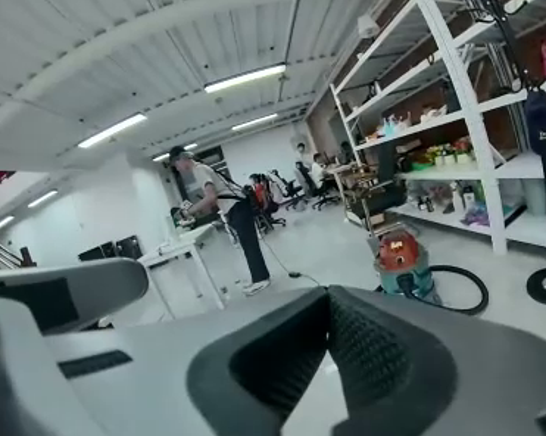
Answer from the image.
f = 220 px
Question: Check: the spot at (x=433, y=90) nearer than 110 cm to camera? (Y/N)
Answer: N

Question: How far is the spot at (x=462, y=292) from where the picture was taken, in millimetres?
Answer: ~1039 mm

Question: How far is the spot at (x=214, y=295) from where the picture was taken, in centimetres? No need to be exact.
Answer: ~202 cm

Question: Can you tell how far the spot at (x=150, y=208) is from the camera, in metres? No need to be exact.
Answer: ~5.60 m

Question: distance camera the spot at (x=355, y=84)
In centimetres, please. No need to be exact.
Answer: ~254 cm

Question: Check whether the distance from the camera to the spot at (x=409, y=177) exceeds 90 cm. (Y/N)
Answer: Y

